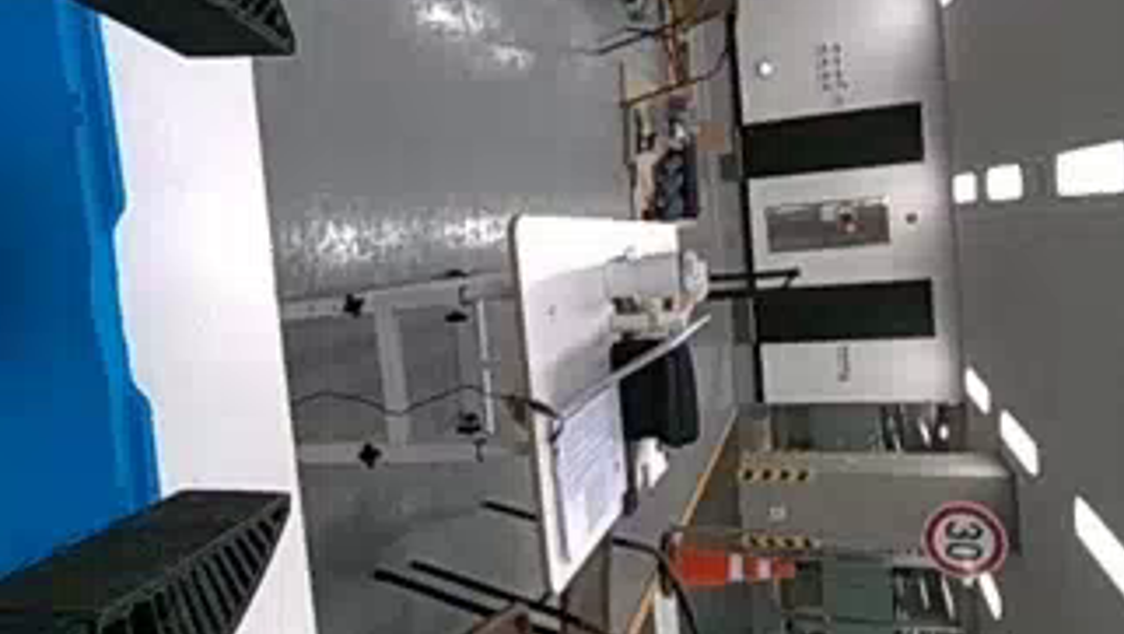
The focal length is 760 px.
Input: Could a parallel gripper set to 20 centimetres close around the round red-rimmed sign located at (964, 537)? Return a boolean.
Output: false
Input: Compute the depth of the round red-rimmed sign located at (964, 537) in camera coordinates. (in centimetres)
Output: about 443.9 centimetres
